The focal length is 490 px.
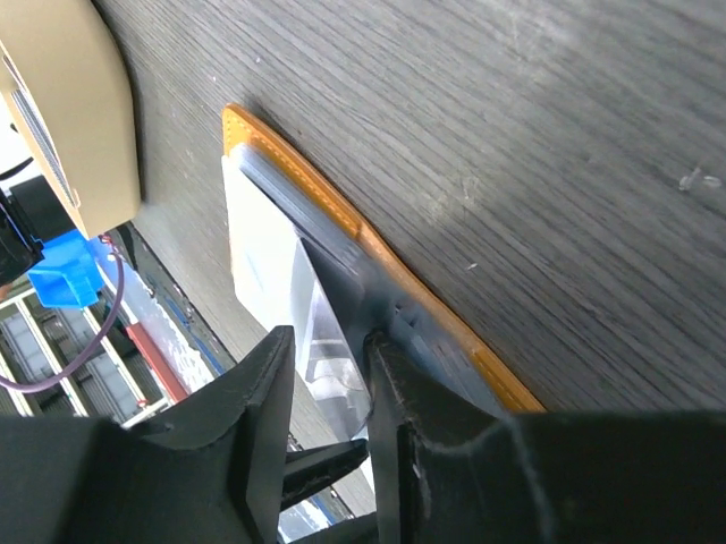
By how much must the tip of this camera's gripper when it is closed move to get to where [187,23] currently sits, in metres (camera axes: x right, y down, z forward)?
(-0.044, -0.098, 0.003)

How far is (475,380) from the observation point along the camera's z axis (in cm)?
11.8

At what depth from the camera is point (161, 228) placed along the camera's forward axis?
0.334 m

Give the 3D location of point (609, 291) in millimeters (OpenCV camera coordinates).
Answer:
(41, 3, 84)

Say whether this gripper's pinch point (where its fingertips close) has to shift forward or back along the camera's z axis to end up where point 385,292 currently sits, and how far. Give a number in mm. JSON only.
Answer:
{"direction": "back", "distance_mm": 20}

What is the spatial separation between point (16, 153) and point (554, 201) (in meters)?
0.886

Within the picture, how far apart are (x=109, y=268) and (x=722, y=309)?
0.859m

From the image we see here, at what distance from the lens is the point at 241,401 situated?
0.086m

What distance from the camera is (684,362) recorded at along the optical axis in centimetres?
8.0

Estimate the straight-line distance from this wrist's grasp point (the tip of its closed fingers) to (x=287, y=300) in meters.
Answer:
0.020

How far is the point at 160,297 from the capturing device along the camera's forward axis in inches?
18.78

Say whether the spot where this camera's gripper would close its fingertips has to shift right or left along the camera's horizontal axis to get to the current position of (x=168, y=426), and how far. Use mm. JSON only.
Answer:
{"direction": "left", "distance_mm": 18}

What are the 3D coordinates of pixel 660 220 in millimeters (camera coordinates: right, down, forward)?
(42, -7, 72)

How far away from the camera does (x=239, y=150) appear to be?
0.147m

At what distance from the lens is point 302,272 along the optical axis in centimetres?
14.3

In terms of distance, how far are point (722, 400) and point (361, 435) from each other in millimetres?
108

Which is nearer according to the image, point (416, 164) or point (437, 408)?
point (437, 408)

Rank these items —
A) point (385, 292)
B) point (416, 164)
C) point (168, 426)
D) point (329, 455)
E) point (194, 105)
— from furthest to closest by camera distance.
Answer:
point (194, 105) > point (329, 455) > point (385, 292) > point (416, 164) > point (168, 426)

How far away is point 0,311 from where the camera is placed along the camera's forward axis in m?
3.826

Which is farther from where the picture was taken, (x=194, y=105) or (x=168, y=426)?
(x=194, y=105)

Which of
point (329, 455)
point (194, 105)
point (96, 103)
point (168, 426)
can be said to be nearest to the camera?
point (168, 426)

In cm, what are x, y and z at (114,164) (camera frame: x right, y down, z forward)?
(-13.4, -5.8, 25.6)

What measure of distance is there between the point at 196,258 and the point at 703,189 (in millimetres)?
276

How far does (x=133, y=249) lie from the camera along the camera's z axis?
1.541 ft

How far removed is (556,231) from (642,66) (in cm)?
3.0

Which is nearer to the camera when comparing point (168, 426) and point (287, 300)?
point (168, 426)
